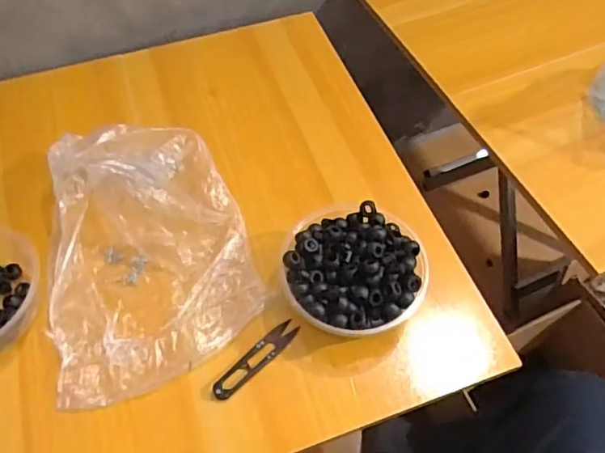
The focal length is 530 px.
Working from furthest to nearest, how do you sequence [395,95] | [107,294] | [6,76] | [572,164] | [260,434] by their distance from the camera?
[395,95]
[6,76]
[572,164]
[107,294]
[260,434]

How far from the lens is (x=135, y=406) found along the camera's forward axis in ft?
1.664

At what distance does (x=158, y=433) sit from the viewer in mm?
493

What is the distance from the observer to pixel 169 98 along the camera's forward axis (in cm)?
73.2

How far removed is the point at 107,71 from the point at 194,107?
16.0 cm

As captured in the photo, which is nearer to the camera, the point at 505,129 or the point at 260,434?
the point at 260,434

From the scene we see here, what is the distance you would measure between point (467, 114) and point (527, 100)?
0.292 ft

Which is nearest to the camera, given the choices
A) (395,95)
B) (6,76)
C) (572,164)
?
(572,164)

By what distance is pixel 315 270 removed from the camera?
516 mm

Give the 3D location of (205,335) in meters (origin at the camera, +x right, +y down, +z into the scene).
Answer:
(-0.098, 0.109, 0.537)

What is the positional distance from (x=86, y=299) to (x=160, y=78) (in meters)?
0.344

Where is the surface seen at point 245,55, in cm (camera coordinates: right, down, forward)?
(-8.2, -24.5, 76.5)

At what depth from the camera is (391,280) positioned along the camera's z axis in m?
0.503

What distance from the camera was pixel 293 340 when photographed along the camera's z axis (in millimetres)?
540

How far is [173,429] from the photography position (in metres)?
0.494

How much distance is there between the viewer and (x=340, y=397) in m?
0.506

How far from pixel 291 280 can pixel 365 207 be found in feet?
0.360

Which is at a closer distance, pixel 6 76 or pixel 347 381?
pixel 347 381

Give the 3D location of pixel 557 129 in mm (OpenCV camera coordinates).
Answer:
(334, -127, 698)

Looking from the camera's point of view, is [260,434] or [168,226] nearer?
[260,434]

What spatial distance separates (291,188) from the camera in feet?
2.115

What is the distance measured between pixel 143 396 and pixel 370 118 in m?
0.429

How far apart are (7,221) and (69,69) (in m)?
0.270
